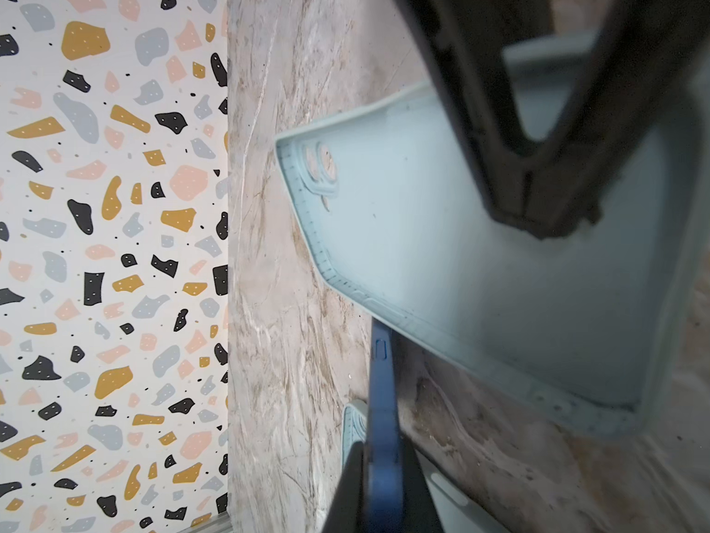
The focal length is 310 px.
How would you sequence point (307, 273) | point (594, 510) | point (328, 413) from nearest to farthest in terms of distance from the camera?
point (594, 510) < point (328, 413) < point (307, 273)

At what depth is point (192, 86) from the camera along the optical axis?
22.41 inches

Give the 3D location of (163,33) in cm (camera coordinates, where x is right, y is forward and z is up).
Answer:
(-30.0, 54.0, 34.4)

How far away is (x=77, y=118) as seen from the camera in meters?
0.506

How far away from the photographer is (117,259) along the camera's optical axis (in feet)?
1.821

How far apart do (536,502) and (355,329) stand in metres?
0.147

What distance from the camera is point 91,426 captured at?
1.870ft

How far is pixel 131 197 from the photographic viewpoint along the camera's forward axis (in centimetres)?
55.3

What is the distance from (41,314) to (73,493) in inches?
12.30

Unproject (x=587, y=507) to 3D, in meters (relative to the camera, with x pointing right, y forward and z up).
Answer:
(0.086, 0.104, -0.084)

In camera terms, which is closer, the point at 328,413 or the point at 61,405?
the point at 328,413

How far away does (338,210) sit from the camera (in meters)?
0.145

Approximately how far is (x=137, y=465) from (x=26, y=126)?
56.1 centimetres

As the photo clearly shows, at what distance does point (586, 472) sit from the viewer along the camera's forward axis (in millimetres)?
104

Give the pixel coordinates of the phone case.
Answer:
(493,289)

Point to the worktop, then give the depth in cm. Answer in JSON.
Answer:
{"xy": [300, 328], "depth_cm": 32.5}

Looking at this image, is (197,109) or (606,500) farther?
(197,109)

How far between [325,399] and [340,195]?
203 millimetres

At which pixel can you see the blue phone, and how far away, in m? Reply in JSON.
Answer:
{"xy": [382, 376], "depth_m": 0.097}

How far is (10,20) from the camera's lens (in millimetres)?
461
